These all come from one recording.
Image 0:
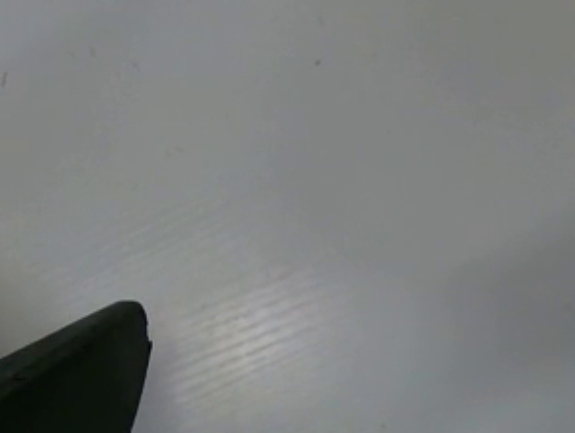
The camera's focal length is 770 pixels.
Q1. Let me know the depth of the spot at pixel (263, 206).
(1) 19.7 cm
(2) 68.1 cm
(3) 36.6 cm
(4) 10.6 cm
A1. 3

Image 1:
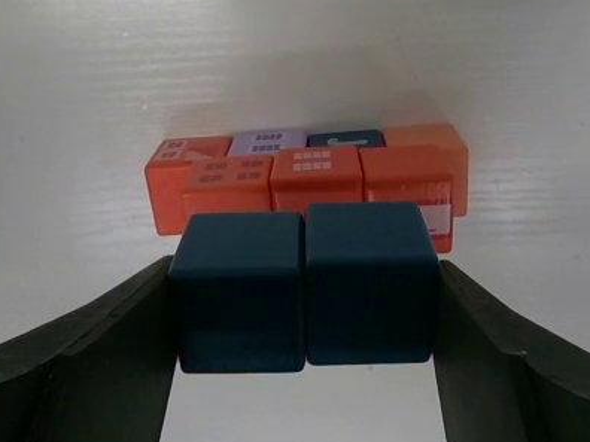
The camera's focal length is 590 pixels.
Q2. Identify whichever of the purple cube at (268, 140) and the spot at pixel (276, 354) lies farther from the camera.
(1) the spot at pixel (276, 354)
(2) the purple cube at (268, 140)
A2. 2

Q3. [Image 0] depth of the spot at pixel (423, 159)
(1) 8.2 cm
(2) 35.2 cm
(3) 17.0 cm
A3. 2

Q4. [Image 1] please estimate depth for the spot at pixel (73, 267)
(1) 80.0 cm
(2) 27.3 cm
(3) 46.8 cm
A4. 2

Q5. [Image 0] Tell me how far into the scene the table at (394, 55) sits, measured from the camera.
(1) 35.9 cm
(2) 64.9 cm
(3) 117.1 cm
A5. 1

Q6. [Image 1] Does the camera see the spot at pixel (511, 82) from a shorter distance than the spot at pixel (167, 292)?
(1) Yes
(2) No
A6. 2

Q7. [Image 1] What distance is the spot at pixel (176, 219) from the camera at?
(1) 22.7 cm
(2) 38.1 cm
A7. 1

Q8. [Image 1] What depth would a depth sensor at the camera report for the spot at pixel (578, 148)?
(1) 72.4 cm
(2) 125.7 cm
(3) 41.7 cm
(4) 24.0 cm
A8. 4

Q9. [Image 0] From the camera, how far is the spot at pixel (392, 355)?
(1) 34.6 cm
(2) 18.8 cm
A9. 1

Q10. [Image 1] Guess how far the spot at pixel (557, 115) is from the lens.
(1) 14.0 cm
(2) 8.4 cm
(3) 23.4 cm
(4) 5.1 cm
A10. 3

